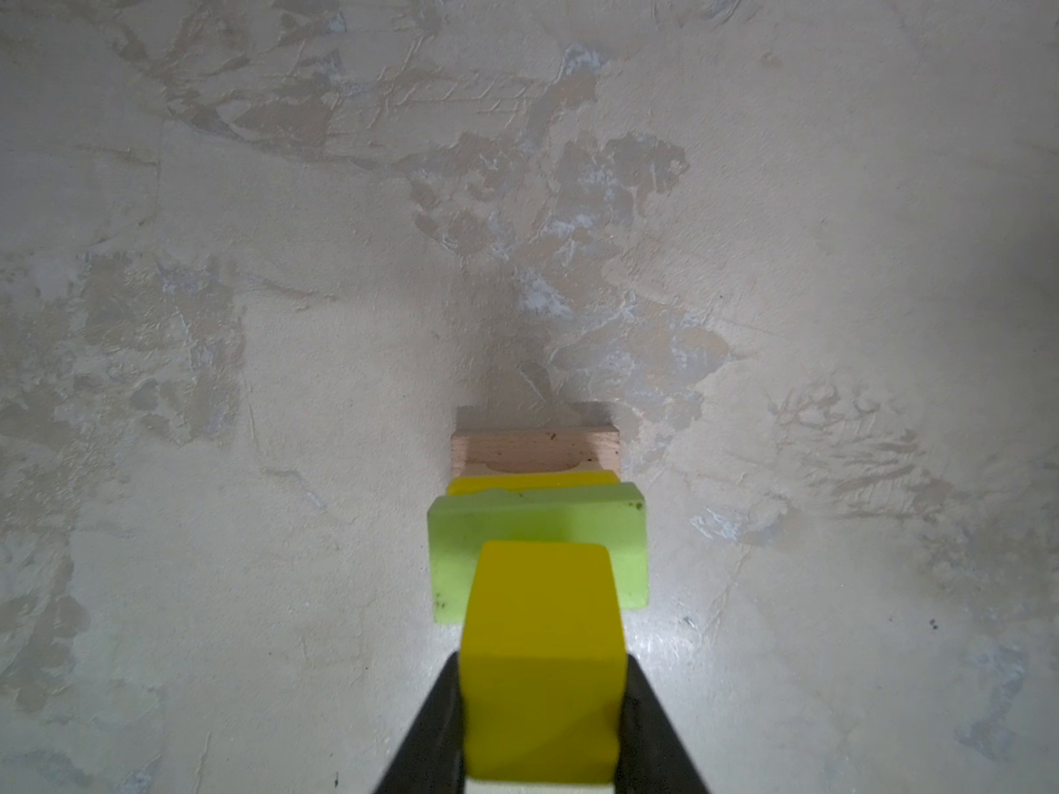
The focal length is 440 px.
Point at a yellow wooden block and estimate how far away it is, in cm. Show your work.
Pixel: (543, 660)
Edges: (459, 659), (625, 665)
Apparent span = sqrt((625 - 459)**2 + (665 - 659)**2) = 166 px
Actual span ~ 2.8 cm
Depth = focal length * actual span / apparent span = 440 * 2.8 / 166 = 7.4 cm
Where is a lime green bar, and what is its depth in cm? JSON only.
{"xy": [587, 514], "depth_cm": 12.2}
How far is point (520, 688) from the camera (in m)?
0.07
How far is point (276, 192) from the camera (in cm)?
20.2
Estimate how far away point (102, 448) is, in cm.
20.7
